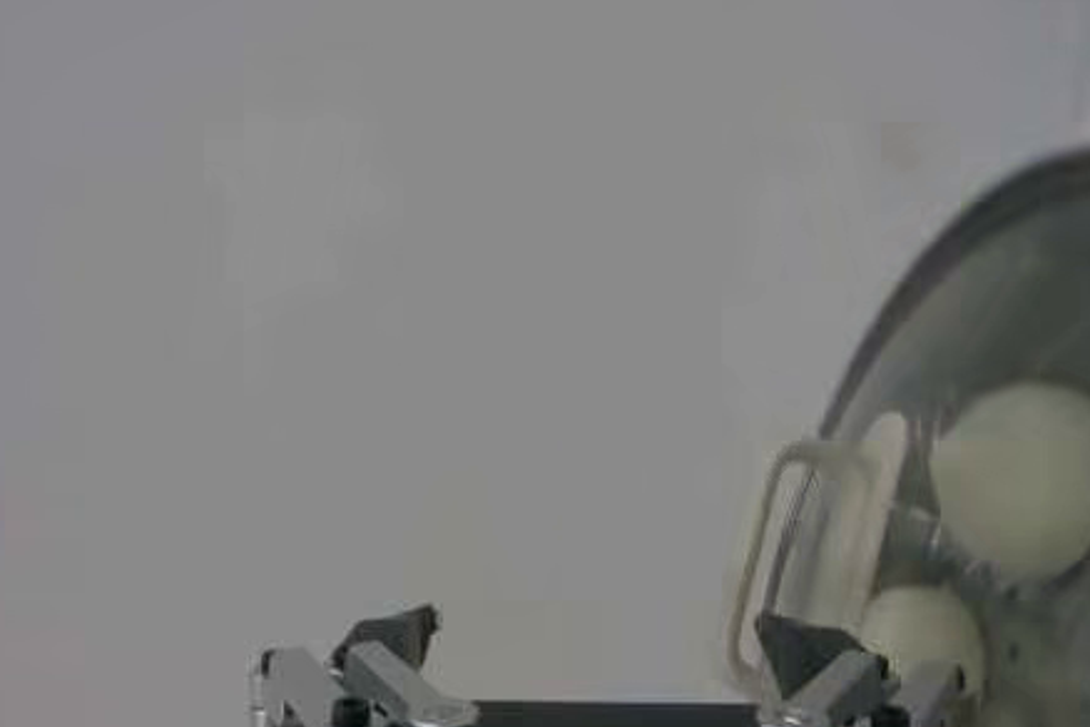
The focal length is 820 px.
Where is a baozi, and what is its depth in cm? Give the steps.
Location: (1021, 476)
Endpoints: (975, 557), (1076, 388)
Size in the image = sqrt((1076 - 975)^2 + (557 - 388)^2) = 197 px
Physical size: about 7.6 cm
Depth = focal length * physical size / size in the image = 820 * 7.6 / 197 = 31.6 cm
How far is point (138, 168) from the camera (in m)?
0.589
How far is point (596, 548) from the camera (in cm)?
57.5
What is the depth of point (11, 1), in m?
0.595
